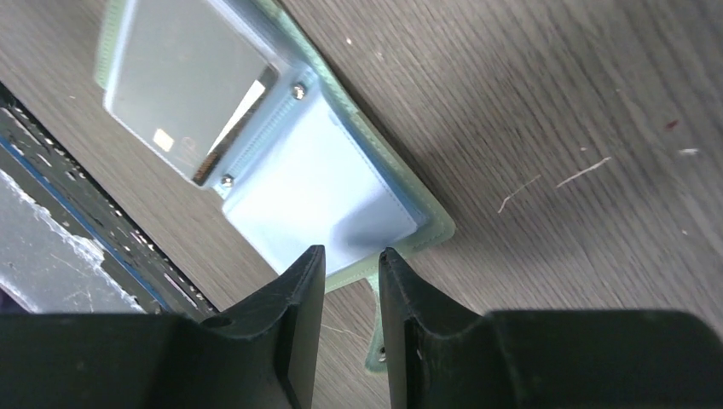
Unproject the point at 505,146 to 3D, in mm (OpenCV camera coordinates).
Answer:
(48, -20, 119)

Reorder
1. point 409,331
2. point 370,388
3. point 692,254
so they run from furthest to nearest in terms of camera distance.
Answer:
point 370,388 → point 692,254 → point 409,331

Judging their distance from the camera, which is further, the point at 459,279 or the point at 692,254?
the point at 459,279

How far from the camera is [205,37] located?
5.05 inches

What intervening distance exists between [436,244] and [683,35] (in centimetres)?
9.8

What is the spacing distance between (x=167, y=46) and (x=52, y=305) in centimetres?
56.4

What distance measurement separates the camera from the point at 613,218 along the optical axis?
0.380ft

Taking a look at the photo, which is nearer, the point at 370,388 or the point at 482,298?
the point at 482,298

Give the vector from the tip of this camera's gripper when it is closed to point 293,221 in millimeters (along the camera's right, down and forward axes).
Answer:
(-26, -12, 22)

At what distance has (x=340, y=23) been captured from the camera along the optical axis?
0.396ft

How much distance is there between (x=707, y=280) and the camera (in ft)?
0.371

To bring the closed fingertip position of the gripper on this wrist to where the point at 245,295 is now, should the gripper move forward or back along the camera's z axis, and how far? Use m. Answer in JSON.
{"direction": "forward", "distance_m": 0.104}

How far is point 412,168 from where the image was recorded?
5.47 inches

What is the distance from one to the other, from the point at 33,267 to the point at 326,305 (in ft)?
1.485

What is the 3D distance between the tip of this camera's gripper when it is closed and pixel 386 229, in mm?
18

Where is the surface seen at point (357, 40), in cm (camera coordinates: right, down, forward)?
(0.0, -5.6, 12.1)

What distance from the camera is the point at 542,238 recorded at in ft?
0.428

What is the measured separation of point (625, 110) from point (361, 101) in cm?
8.0

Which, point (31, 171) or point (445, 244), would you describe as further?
point (31, 171)

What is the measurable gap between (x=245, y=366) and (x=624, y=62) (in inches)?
4.37

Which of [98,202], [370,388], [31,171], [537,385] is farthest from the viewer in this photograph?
[31,171]

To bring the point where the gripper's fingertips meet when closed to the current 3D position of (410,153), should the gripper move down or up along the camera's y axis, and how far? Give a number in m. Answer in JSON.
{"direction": "up", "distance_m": 0.038}

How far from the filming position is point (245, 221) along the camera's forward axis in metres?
0.186

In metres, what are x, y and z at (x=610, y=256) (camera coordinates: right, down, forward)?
(0.085, 0.016, 0.123)

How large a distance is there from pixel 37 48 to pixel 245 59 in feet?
0.541

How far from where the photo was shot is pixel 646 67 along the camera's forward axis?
0.301 ft

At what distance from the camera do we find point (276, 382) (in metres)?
0.061
